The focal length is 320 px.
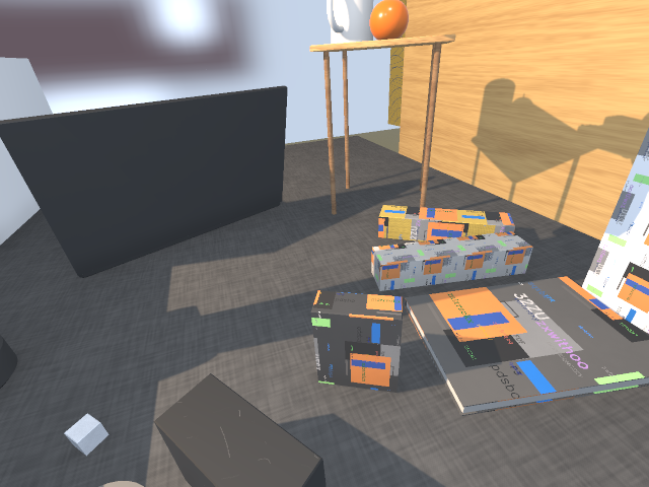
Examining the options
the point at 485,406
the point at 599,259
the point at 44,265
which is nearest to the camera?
the point at 485,406

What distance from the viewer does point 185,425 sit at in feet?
0.622

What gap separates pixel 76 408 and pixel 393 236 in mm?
423

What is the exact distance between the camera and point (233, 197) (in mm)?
561

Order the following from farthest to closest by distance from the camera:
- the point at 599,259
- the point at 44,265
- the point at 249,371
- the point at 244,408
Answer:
the point at 44,265, the point at 599,259, the point at 249,371, the point at 244,408

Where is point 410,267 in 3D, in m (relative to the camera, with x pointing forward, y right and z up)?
(0.384, 0.102, -0.028)

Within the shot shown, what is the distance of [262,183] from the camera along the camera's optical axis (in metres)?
0.586

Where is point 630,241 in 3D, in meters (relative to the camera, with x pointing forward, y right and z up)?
(0.315, 0.297, 0.001)

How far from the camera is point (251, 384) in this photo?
29.4 centimetres

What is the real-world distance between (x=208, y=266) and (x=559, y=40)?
2.556 feet

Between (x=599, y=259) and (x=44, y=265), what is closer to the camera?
(x=599, y=259)

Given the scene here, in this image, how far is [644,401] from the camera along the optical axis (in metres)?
0.259

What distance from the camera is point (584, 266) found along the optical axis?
1.368 feet

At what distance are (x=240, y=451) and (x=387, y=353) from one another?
0.128 m

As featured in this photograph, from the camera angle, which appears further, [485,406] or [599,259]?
[599,259]

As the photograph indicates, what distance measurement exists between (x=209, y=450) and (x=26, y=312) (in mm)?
383

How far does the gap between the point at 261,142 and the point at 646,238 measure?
49.4 cm

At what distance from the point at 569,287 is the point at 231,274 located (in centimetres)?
41.3

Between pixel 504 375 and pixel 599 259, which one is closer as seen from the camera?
pixel 504 375

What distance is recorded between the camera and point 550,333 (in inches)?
12.15

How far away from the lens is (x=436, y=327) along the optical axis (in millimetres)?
324

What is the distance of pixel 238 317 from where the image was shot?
373 mm

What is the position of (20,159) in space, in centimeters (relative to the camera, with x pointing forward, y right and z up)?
(34.1, -32.0, 8.8)
